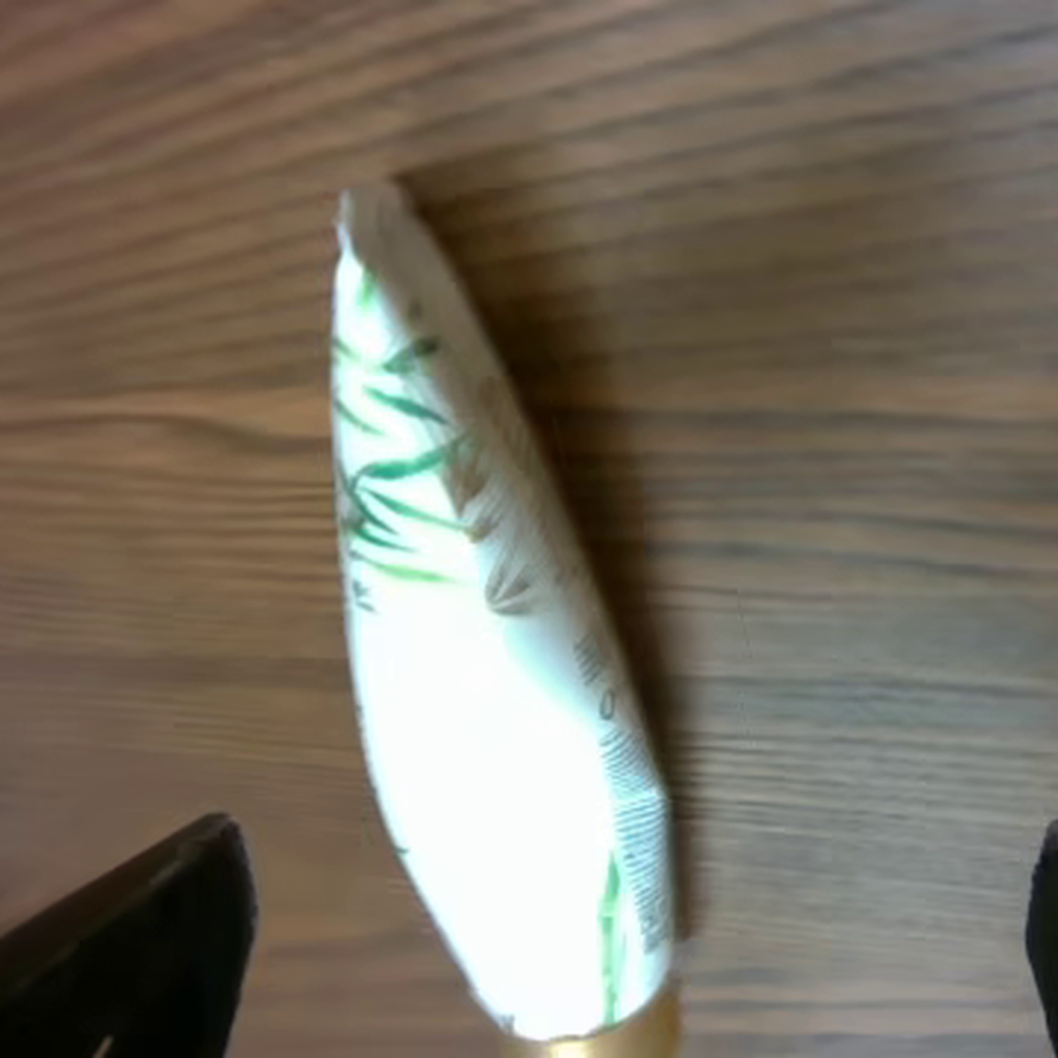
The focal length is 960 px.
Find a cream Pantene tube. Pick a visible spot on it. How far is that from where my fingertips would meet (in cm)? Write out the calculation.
Where the fingertips would meet: at (632, 875), depth ≈ 9.5 cm
Cream Pantene tube: at (521, 797), depth ≈ 18.2 cm
Ahead = object depth - fingertip depth = 18.2 - 9.5 = 8.7 cm
Right of the fingertips ≈ -2.1 cm
Down from the fingertips ≈ 1.7 cm
Total distance = √(ahead² + right² + down²) = √(8.7² + (-2.1)² + 1.7²) = 9.1 cm
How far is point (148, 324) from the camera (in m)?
0.225
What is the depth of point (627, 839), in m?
0.193
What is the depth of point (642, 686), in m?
0.231
